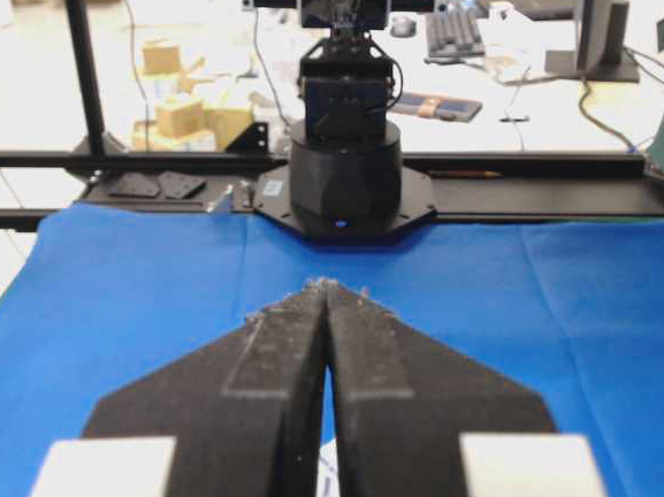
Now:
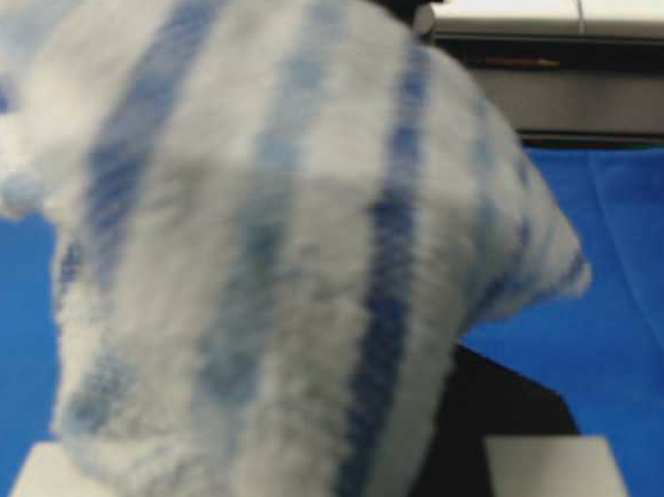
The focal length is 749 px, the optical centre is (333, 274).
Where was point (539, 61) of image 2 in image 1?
[486, 172]
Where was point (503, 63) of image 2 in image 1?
[459, 174]
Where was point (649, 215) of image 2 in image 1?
[565, 264]
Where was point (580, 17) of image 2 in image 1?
[522, 149]
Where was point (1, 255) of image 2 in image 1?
[87, 294]
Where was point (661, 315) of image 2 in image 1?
[571, 322]
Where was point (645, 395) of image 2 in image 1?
[557, 367]
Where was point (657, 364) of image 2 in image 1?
[567, 349]
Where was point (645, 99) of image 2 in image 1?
[566, 195]
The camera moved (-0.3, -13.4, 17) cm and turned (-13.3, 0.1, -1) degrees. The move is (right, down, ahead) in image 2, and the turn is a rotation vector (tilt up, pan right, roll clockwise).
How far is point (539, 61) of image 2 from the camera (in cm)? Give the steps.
Same point in image 1: (486, 172)
Lens distortion: small
With the camera's turn undone = (486, 172) rotated by (13.3, -0.1, 1) degrees = (497, -11)
Shift in y = -11 - 61 = -72 px
Pixels from centre = -11 - 274 = -285 px
Depth = (focal length · move down - pixels from centre · move ahead) / shift = (749 · (-13.4) - (-285) · 17) / (-72) = (-10036.6 - (-4845)) / (-72) = -5191.6 / (-72) = 72.1 cm
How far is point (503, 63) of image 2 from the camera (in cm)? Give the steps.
Same point in image 1: (459, 174)
Lens distortion: small
With the camera's turn undone = (459, 174) rotated by (13.3, -0.1, 1) degrees = (469, -10)
Shift in y = -10 - 63 = -73 px
Pixels from centre = -10 - 274 = -284 px
Depth = (focal length · move down - pixels from centre · move ahead) / shift = (749 · (-13.4) - (-284) · 17) / (-73) = (-10036.6 - (-4828)) / (-73) = -5208.6 / (-73) = 71.4 cm
